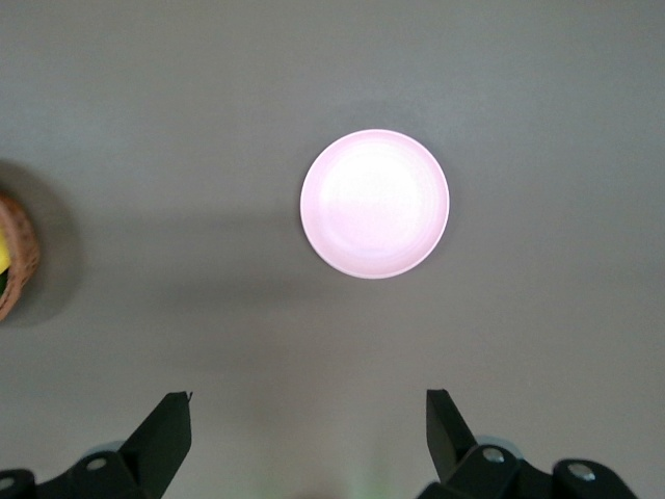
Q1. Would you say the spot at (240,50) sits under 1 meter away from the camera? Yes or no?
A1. yes

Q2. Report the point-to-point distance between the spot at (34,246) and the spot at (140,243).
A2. 0.144 meters

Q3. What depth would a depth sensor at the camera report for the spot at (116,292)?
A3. 0.591 meters

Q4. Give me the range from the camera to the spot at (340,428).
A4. 0.631 meters

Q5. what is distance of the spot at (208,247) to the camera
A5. 0.574 meters

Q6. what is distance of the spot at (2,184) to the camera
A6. 0.560 meters

